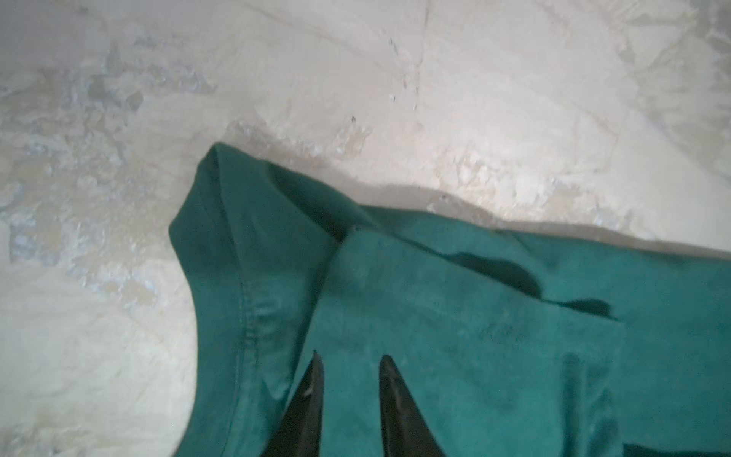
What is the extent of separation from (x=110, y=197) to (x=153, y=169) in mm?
24

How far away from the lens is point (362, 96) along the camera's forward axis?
14.3 centimetres

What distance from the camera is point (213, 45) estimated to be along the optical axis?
133 mm

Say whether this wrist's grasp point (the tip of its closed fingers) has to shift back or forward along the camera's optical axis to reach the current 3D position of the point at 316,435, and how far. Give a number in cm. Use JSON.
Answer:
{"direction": "back", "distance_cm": 3.3}

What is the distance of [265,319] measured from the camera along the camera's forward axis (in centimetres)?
13.0

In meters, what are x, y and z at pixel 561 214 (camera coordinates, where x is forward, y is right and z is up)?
(0.159, 0.130, 0.004)

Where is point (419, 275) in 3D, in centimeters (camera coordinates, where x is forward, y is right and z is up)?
(13.2, 3.5, -2.6)

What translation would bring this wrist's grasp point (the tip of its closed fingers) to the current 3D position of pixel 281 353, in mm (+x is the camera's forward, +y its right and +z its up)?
(37, -36, -12)

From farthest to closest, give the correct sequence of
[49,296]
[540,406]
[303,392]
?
[540,406] → [49,296] → [303,392]

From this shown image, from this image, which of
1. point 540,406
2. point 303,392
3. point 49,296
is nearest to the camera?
point 303,392

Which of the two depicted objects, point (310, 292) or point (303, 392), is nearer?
point (303, 392)

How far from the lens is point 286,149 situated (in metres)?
0.139

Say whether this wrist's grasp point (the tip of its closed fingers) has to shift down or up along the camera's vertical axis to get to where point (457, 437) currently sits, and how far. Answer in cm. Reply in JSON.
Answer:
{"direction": "down", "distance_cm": 6.2}

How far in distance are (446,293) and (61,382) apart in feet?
0.660

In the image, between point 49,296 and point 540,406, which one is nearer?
point 49,296

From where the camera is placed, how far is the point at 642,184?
165 millimetres

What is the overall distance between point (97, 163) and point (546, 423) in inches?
10.97

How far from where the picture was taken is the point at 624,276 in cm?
15.2

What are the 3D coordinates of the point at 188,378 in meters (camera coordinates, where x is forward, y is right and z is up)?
(0.136, -0.087, -0.078)

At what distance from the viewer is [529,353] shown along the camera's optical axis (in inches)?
5.66

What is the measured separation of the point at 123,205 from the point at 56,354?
7.8cm

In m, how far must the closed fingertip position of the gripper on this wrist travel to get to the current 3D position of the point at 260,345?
0.059

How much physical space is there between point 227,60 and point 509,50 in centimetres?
16.1

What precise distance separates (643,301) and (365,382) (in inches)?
6.88

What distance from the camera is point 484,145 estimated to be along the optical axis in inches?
5.98

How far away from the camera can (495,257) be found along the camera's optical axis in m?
0.143
